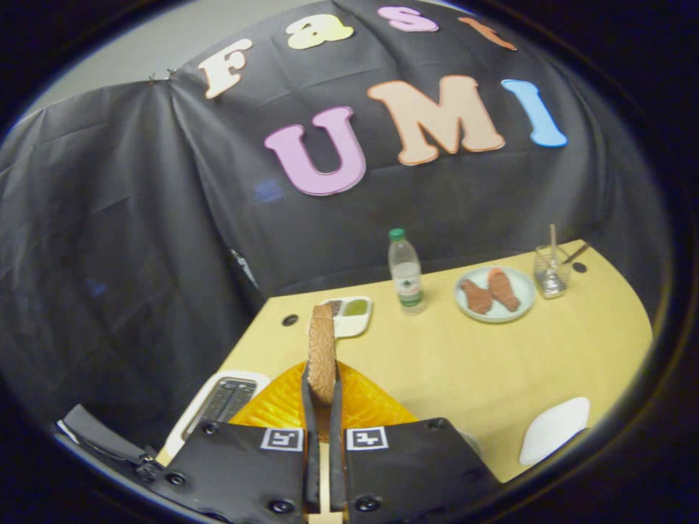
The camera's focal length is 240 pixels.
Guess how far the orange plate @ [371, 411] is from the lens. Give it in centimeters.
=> roughly 8.3 cm
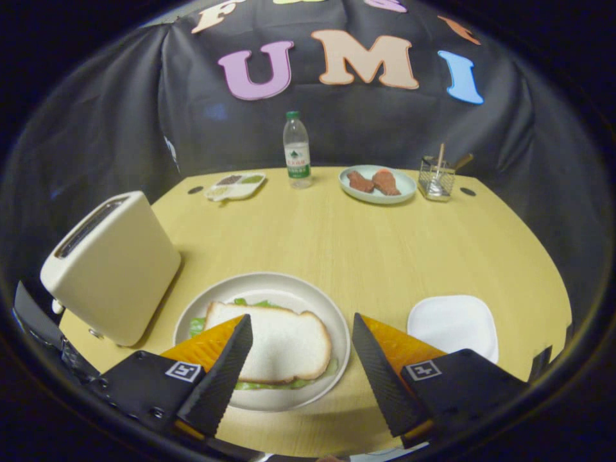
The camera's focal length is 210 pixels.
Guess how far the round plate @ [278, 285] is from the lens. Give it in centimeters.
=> roughly 27.2 cm
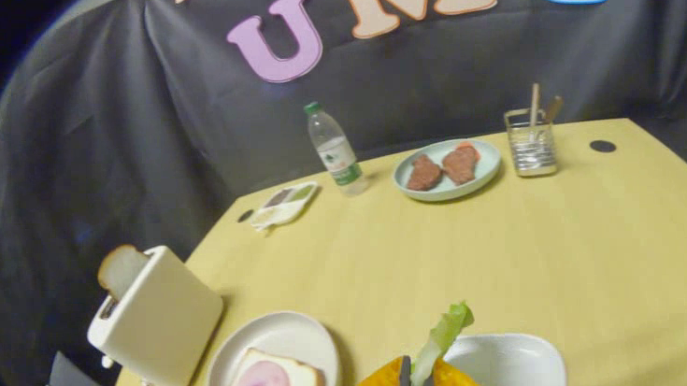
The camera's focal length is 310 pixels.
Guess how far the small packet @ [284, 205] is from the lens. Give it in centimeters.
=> roughly 74.9 cm
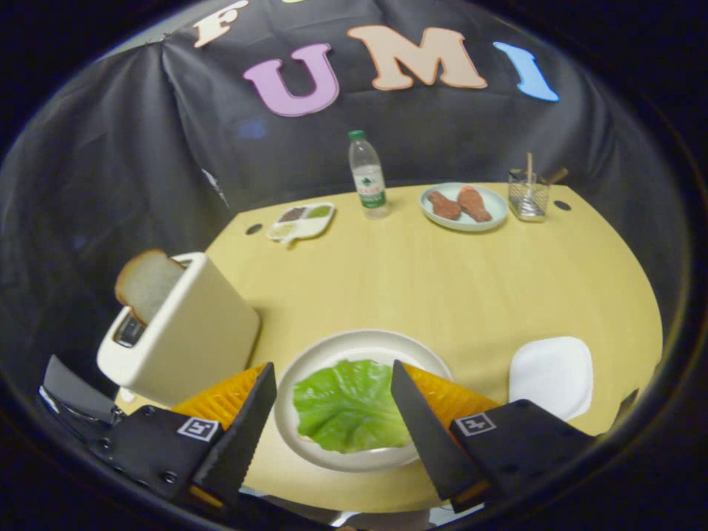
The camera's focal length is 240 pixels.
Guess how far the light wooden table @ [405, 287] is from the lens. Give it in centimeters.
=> roughly 37.9 cm
